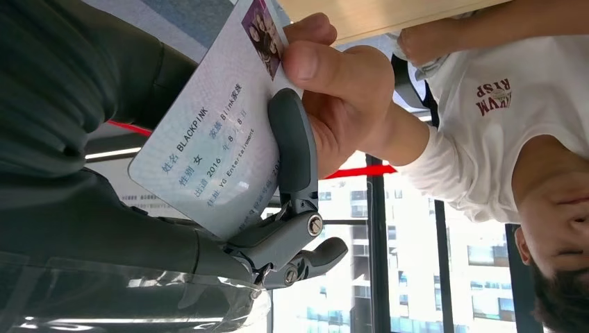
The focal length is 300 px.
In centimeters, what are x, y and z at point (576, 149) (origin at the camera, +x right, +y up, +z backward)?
(49.7, 3.7, -51.9)

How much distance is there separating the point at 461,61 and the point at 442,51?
19.1 centimetres

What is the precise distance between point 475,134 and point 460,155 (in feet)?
0.17

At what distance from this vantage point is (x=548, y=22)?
16.88 inches

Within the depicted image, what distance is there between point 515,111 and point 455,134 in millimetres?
113

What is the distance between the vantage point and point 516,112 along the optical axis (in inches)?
23.24

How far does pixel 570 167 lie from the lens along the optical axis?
50.6 centimetres

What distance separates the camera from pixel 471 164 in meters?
0.63

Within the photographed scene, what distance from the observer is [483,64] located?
627 mm

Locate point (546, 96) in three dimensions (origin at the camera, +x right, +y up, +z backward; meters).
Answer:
(0.478, 0.139, -0.557)

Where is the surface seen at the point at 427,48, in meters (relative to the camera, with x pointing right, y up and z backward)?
(0.229, 0.209, -0.508)

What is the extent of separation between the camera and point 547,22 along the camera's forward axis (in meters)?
0.43

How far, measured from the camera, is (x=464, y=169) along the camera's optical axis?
625 mm

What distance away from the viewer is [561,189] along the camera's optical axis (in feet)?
1.58

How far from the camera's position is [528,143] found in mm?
574
